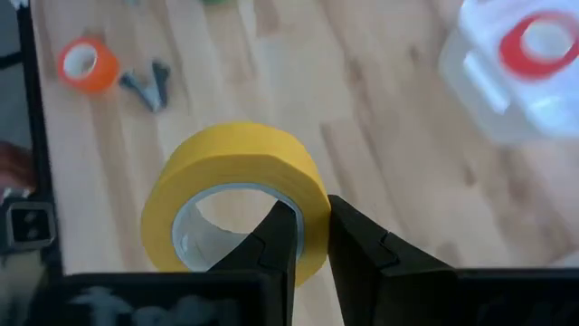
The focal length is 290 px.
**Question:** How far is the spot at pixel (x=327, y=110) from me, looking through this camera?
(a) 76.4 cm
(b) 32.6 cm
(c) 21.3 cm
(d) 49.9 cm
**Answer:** b

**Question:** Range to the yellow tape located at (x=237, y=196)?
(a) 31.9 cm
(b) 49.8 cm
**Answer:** a

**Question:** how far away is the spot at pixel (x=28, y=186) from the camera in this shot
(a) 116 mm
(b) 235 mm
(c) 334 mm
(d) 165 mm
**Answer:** c

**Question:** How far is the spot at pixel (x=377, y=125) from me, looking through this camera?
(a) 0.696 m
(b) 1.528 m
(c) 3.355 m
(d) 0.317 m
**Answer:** d

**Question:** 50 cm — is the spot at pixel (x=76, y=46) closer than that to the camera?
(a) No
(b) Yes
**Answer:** b

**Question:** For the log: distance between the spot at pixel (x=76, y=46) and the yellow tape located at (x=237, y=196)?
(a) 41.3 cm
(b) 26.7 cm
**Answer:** b

